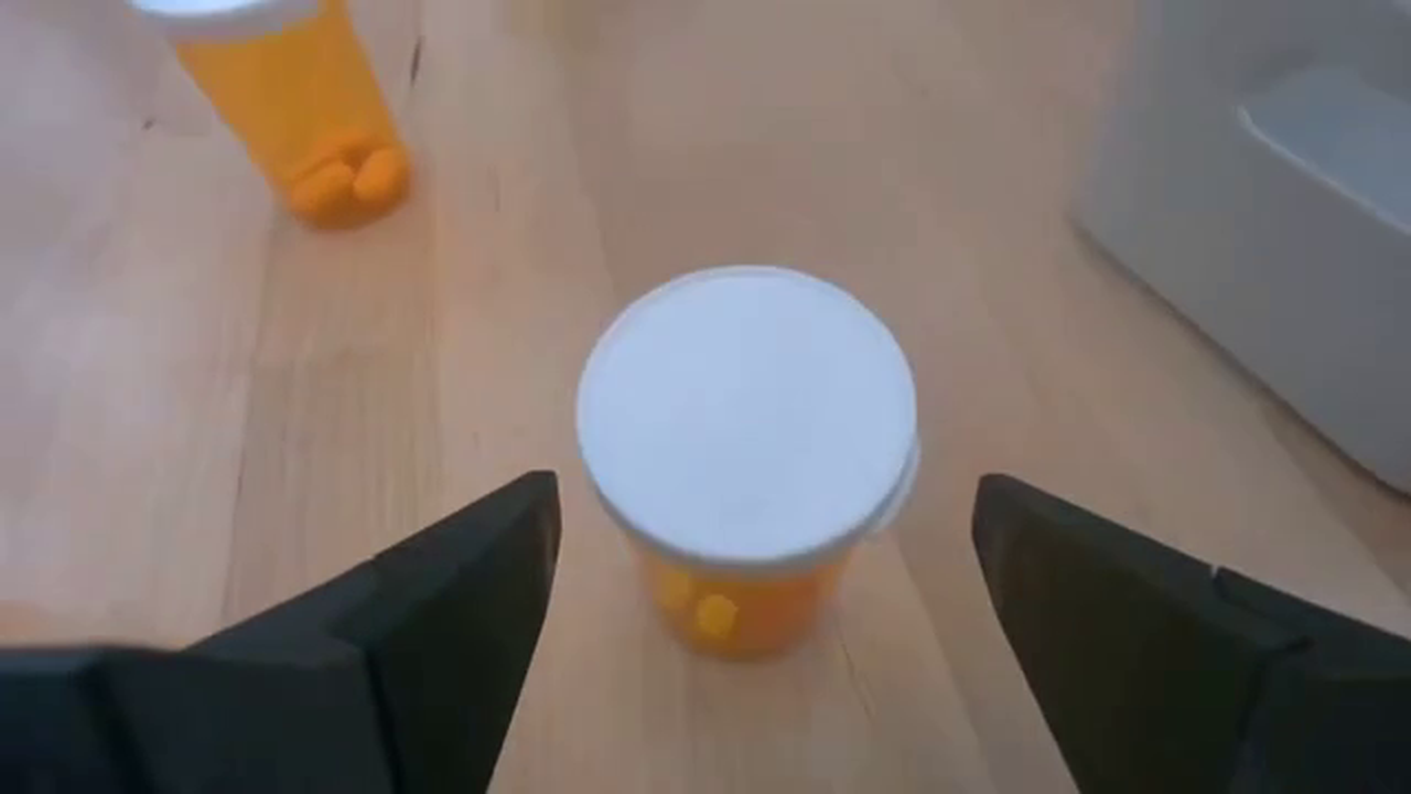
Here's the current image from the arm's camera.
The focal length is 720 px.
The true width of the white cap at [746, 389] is 44 mm.
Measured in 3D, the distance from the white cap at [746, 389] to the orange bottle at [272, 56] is 151 mm.
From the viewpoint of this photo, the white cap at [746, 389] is 96 mm away.
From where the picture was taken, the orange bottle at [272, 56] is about 167 mm away.
